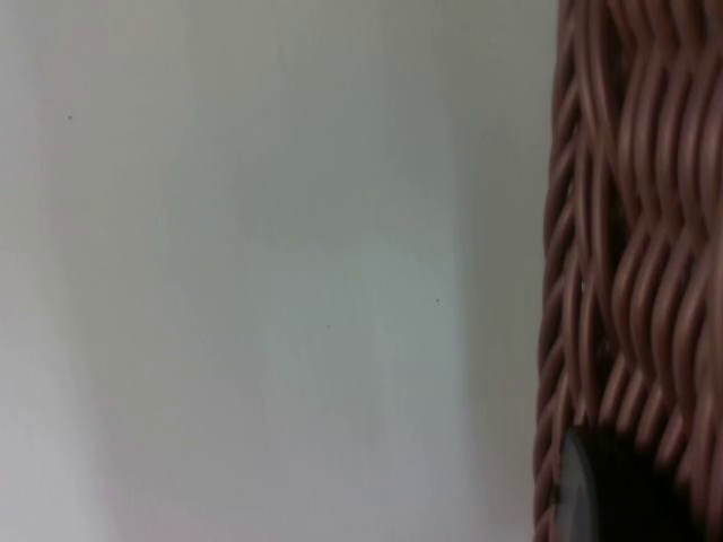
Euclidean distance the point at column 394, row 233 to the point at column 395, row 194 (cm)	1.3
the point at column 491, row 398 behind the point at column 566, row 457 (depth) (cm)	14.0
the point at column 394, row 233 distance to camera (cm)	23.9
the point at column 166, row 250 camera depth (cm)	20.8
